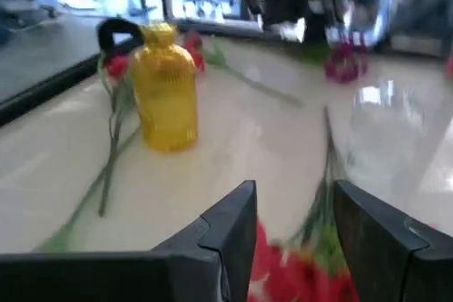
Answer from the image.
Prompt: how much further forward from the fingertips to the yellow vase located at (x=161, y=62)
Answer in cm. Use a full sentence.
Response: Along the gripper's pointing direction, the yellow vase lies ahead of the fingertips by 18.7 centimetres.

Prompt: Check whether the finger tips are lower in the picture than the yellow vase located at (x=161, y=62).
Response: Yes.

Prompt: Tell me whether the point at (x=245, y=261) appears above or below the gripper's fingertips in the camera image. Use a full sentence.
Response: In the camera image, the point at (x=245, y=261) is below the gripper's fingertips.

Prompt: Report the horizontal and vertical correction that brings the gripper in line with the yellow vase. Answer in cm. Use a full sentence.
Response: Aligning the claw with the yellow vase in the gripper frame takes 11.2 centimetres to the left and 3.5 centimetres up.

